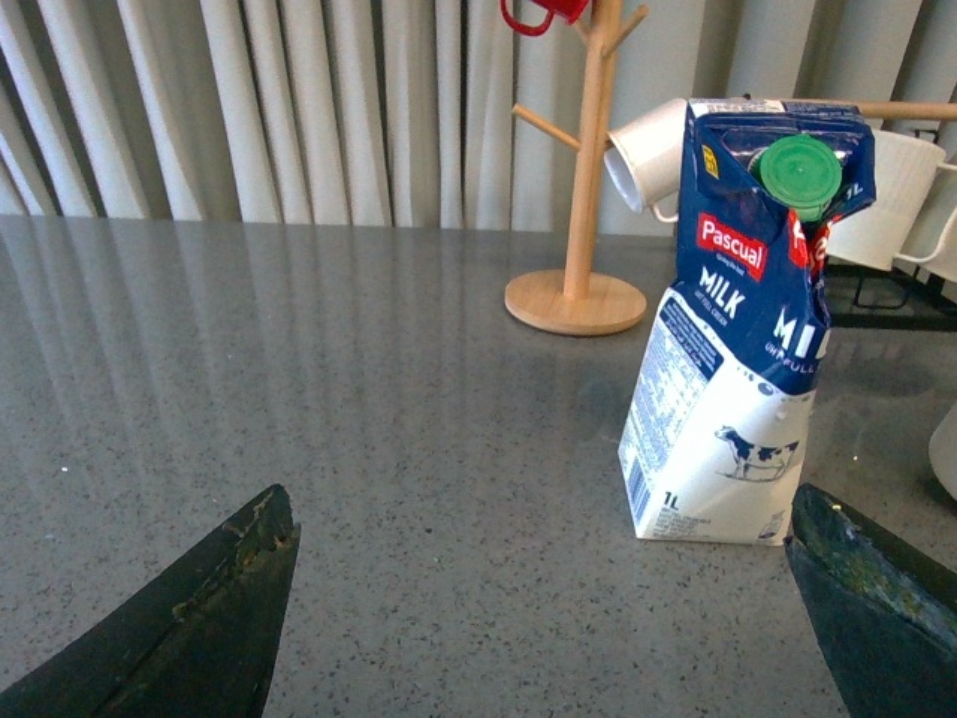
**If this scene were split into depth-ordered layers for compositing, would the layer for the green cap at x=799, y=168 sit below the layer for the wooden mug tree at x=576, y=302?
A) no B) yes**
A

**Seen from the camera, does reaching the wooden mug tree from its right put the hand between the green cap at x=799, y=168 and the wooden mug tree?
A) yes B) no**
A

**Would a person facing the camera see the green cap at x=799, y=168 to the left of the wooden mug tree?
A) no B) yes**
B

